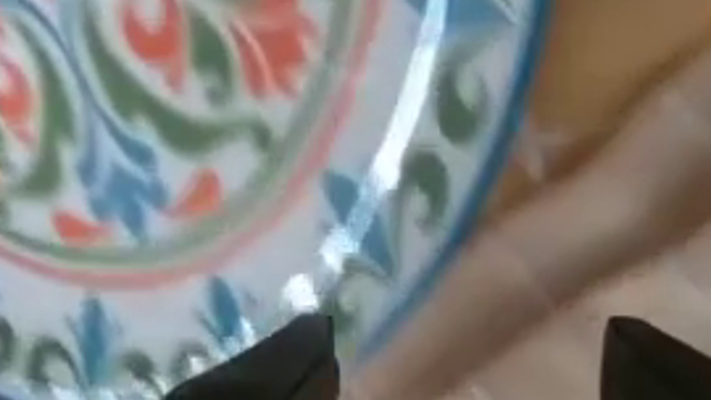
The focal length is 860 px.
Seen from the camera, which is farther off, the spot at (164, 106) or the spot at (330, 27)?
the spot at (164, 106)

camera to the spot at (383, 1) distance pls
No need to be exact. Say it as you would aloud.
one hundred twenty-five millimetres

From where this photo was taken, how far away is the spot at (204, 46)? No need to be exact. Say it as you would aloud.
one hundred forty-seven millimetres

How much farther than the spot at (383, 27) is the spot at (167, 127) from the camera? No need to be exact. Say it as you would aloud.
thirty millimetres

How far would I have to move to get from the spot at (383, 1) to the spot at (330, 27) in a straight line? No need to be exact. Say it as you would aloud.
eleven millimetres

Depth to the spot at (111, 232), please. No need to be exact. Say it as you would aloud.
one hundred seventy-two millimetres

